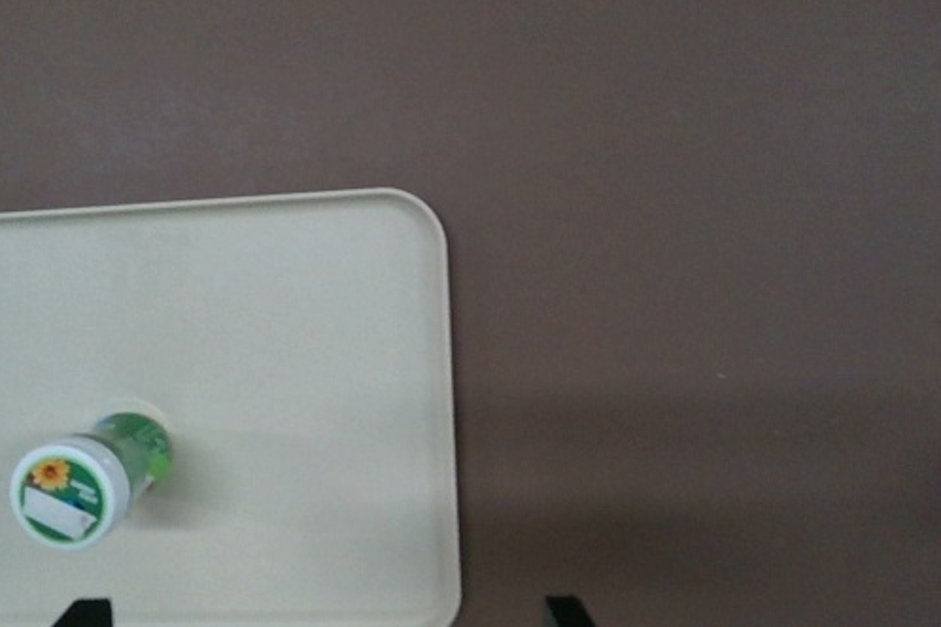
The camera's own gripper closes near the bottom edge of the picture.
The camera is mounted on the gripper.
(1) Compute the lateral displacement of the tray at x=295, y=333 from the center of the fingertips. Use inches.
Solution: left by 1.5
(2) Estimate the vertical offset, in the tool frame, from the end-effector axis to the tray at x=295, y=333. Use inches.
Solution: up by 1.2
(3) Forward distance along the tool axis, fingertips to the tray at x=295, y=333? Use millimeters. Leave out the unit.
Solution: 272
